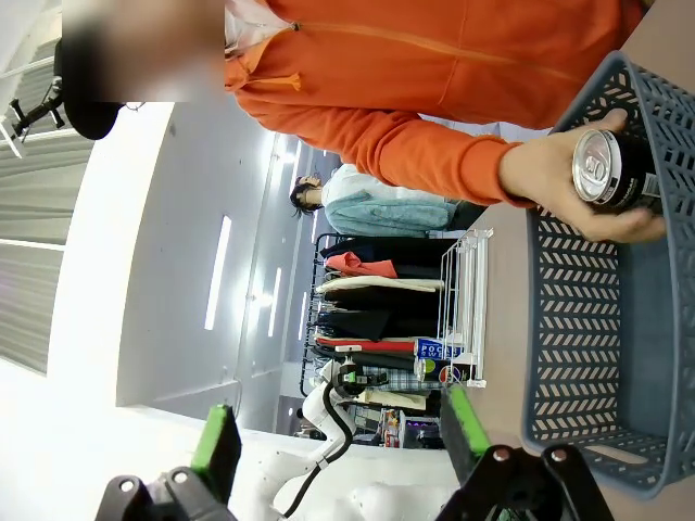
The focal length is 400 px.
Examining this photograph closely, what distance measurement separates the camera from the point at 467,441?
0.107 metres

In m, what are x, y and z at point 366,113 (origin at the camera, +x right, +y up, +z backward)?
(0.034, 0.219, -0.515)

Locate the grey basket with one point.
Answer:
(576, 327)

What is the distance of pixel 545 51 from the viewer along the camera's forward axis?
39.1cm

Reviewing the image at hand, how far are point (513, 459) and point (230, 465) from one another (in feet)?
0.278

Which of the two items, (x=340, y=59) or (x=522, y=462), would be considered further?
(x=340, y=59)

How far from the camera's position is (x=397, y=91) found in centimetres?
46.3

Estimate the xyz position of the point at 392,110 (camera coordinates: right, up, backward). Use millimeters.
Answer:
(70, 224, -511)

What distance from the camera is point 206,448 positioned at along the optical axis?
4.15 inches

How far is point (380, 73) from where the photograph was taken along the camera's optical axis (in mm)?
444

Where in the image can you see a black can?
(608, 167)

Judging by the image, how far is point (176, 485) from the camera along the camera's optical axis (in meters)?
0.083

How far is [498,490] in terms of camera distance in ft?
0.262

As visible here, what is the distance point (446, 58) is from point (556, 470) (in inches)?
18.23

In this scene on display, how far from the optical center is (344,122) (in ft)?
1.723

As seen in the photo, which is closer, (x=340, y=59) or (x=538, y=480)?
(x=538, y=480)

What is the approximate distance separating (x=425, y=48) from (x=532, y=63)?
0.141 m

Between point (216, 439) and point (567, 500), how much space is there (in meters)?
0.099
